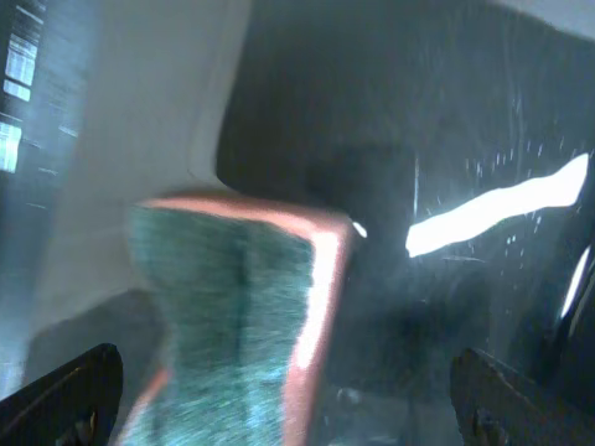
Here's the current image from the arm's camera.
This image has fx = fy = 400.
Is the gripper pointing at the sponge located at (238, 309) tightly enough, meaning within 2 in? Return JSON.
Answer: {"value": true}
